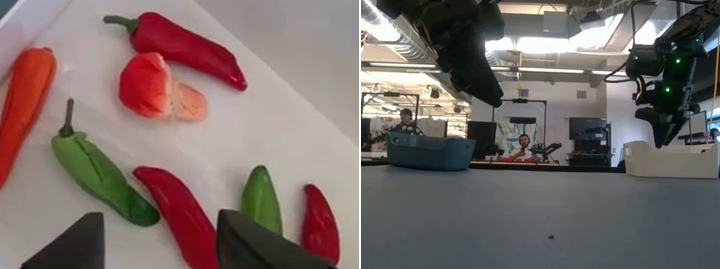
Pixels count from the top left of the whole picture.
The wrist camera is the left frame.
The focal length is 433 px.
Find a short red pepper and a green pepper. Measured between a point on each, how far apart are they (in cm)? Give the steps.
Short red pepper: pixel (318, 223), depth ≈ 19.3 cm
Green pepper: pixel (100, 176), depth ≈ 17.3 cm
Offset in the image plane ≈ 9.9 cm
Depth offset = 19.3 - 17.3 = 2.0 cm
Straight-line distance = √(offset in the image plane² + depth offset²) = √(9.9² + 2.0²) = 10.1 cm
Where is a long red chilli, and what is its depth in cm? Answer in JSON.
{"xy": [177, 45], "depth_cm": 18.2}
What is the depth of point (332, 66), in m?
0.18
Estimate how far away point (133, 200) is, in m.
0.18
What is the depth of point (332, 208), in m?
0.20
